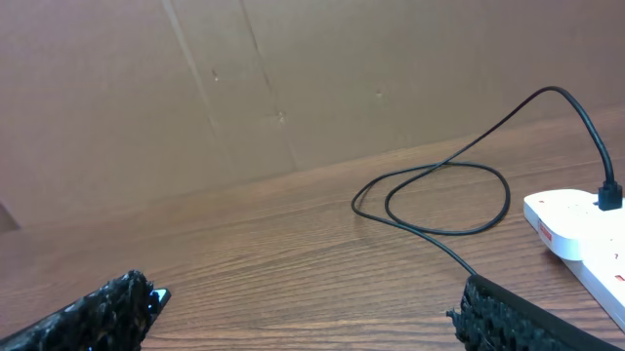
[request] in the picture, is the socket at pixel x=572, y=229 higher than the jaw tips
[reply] yes
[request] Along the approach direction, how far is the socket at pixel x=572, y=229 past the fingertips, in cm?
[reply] 14.2 centimeters
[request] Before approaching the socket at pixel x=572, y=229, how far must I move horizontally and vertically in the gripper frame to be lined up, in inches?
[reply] right by 8.3 inches, down by 3.0 inches
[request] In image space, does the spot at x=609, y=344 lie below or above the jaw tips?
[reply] below
